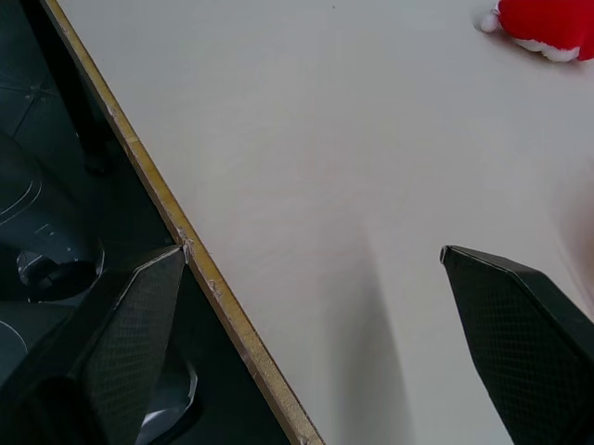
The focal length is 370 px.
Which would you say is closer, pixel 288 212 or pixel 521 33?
pixel 288 212

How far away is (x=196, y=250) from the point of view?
0.132m

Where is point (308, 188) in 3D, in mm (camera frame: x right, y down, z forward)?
(7, -14, 159)

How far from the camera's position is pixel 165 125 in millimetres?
169

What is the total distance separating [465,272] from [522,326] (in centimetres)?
2.4

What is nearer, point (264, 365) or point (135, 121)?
point (264, 365)

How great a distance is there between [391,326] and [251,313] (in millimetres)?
49

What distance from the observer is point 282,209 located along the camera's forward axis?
5.92 inches

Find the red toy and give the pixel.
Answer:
(548, 24)

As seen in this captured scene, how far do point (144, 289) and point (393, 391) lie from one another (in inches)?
3.40

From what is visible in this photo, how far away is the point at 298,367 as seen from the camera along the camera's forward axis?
0.385 ft

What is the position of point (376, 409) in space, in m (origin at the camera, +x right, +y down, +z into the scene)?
(0.026, 0.059, 0.114)

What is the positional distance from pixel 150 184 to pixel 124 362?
9.3cm

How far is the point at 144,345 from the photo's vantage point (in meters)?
0.073

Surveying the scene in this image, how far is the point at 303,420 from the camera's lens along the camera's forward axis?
0.362 ft

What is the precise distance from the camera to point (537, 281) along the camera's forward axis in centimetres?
6.9

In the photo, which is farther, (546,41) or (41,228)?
(41,228)

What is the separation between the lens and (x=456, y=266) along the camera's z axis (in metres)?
0.097
